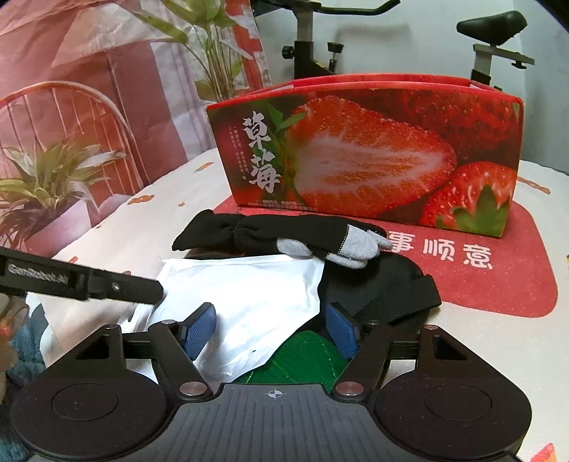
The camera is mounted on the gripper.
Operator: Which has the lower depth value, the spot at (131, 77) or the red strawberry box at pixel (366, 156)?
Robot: red strawberry box at pixel (366, 156)
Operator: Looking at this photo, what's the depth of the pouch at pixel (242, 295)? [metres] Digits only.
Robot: 0.151
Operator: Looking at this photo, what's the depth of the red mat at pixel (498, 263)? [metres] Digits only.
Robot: 0.161
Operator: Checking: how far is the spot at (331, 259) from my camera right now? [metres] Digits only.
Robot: 0.176
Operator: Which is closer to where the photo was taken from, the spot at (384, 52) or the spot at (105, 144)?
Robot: spot at (105, 144)
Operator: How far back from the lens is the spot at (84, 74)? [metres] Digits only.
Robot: 0.323
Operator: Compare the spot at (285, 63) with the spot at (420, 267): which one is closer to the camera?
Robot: spot at (420, 267)
